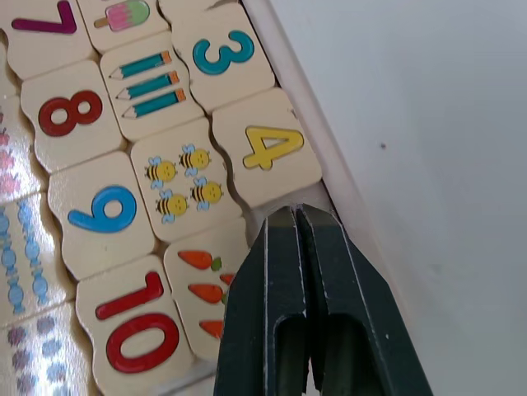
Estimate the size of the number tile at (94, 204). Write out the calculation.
Real span ~ 3.5 cm
Edge pixels: (81, 164), (115, 266)
Apparent span = sqrt((115 - 81)**2 + (266 - 164)**2) = 108 px
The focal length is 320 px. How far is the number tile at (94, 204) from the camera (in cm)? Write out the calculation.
Depth = focal length * real span / apparent span = 320 * 3.5 / 108 = 10.4 cm
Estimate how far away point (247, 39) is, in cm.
11.0
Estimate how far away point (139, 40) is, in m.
0.111
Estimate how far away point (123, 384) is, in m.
0.091
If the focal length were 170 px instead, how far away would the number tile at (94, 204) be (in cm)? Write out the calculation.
Depth = focal length * real span / apparent span = 170 * 3.5 / 108 = 5.5 cm
